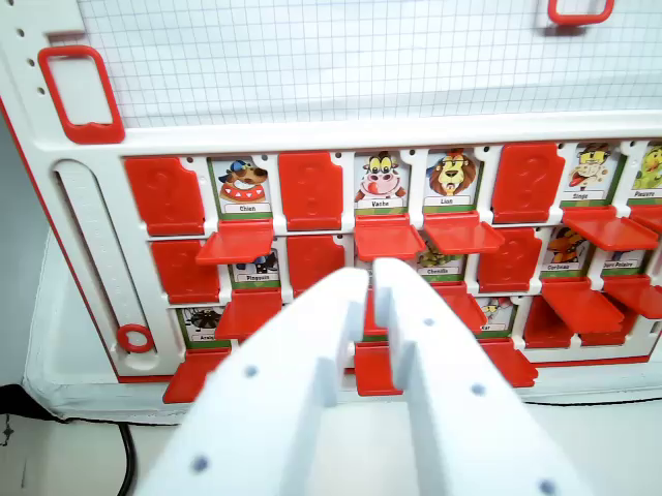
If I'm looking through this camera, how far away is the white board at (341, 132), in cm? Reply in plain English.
The white board at (341, 132) sits 14.8cm from the camera.

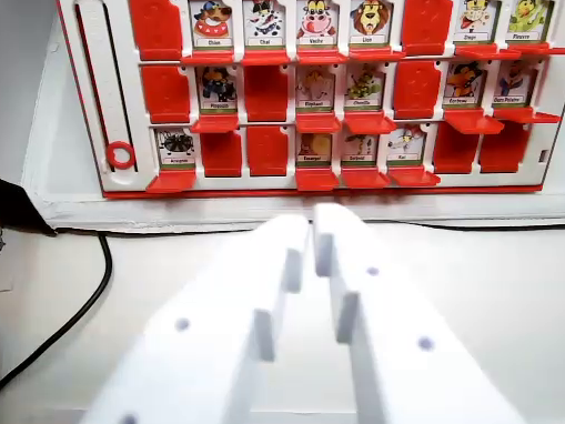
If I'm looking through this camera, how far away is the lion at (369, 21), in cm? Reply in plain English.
The lion at (369, 21) sits 22.7cm from the camera.

